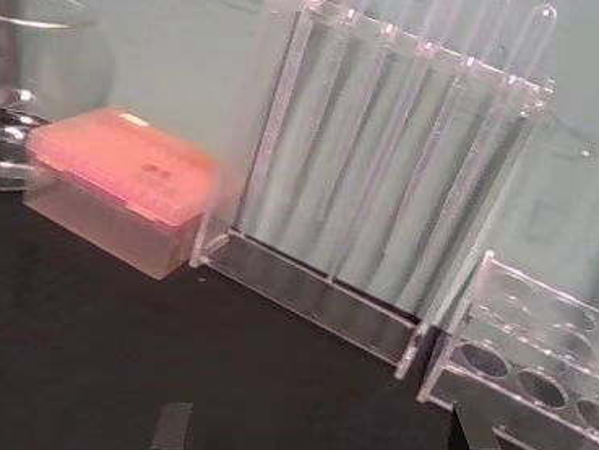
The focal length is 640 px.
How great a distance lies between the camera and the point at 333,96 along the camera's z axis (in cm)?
41.3

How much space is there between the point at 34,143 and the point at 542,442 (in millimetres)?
352

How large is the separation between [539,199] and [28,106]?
1.065 feet

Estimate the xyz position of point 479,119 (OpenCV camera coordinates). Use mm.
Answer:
(107, -63, 380)

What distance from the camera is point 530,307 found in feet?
1.232

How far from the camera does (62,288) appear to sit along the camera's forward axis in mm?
362

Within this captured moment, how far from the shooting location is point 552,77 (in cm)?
36.2

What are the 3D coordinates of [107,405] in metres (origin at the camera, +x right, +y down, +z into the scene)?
(-0.091, 0.086, 0.302)

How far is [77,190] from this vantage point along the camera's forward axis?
39.6 cm

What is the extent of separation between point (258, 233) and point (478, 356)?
0.178 metres

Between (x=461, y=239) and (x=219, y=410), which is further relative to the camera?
(x=461, y=239)

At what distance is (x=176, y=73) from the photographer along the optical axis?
0.451 metres

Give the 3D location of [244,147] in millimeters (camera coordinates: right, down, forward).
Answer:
(-36, -51, 421)

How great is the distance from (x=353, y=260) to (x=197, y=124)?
5.84 inches

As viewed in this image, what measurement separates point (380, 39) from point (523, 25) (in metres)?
0.081

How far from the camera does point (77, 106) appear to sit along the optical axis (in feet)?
1.433

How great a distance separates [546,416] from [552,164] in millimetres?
147

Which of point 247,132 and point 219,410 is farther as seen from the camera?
point 247,132

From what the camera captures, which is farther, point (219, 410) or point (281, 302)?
point (281, 302)

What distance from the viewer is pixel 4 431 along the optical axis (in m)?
0.273

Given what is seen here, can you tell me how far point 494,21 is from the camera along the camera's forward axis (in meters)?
0.359
